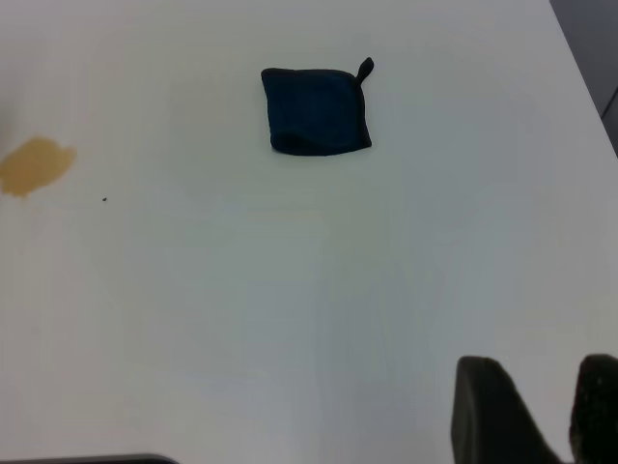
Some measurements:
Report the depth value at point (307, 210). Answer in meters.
0.574
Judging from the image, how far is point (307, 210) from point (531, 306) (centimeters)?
22.2
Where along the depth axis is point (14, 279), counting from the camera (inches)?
21.0
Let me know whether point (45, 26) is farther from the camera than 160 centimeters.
No.
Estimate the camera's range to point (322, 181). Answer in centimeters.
59.4
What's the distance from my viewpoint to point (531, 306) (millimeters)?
518
